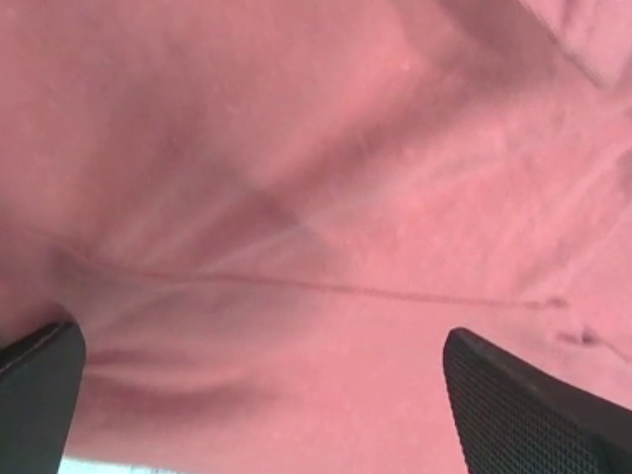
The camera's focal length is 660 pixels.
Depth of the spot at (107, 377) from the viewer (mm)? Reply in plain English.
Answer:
The spot at (107, 377) sits about 158 mm away.
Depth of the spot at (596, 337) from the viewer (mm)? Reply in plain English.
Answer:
The spot at (596, 337) sits about 274 mm away.
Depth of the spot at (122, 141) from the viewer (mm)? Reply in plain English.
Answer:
The spot at (122, 141) sits about 132 mm away.
